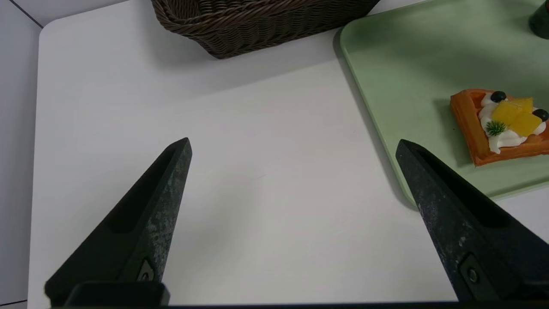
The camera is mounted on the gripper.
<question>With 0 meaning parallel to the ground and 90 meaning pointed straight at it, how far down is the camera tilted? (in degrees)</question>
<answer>70°</answer>
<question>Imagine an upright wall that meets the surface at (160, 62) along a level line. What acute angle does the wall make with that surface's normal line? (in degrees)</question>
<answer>0°</answer>
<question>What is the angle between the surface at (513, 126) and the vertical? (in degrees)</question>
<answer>61°</answer>
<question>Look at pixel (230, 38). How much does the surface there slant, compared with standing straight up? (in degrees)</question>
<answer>21°</answer>
